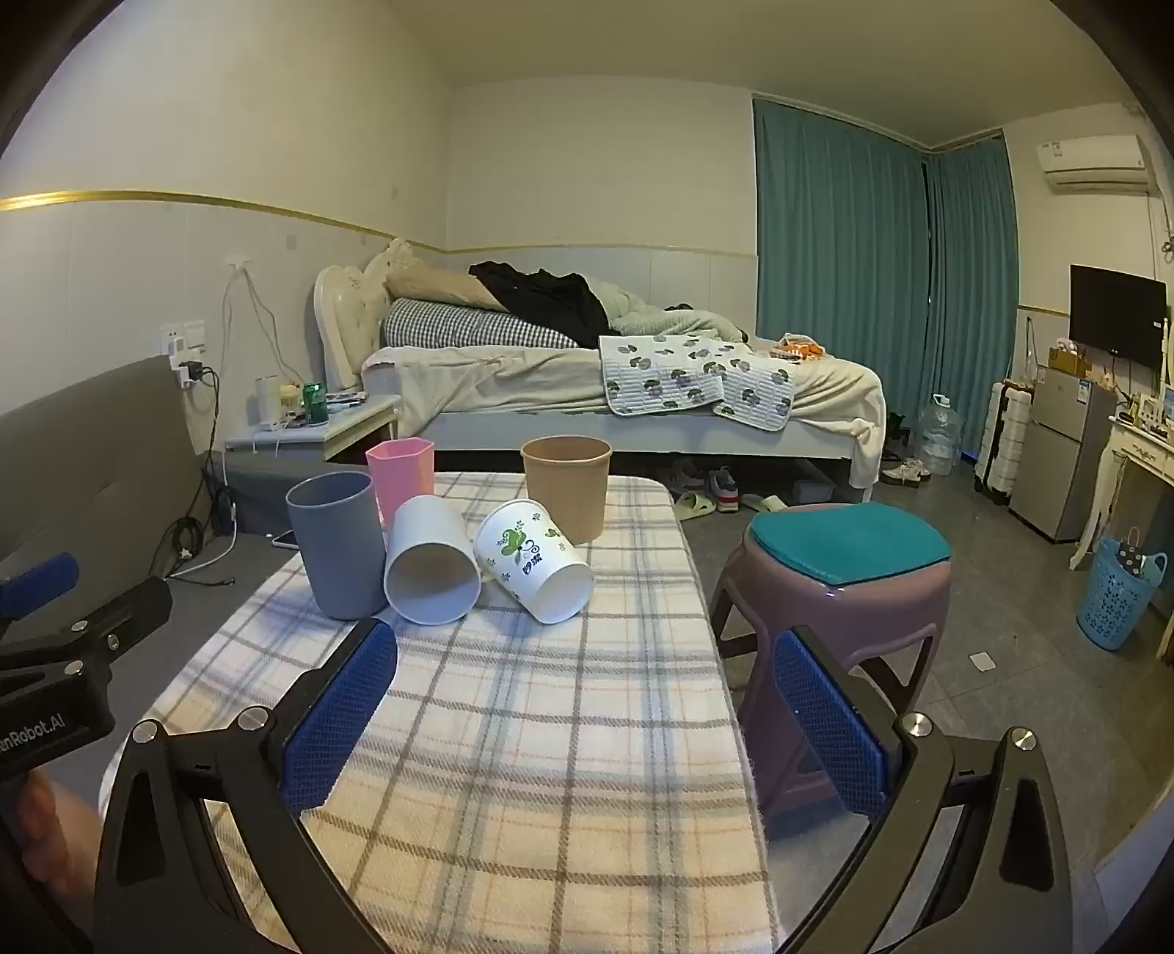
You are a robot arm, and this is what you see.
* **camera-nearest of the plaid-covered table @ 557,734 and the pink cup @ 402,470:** The plaid-covered table.
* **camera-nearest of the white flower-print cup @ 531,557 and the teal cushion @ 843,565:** The white flower-print cup.
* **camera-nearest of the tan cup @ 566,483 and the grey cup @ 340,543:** The grey cup.
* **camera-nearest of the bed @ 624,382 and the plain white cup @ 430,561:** The plain white cup.
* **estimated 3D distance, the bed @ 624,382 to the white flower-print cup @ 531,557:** 1.21 m.
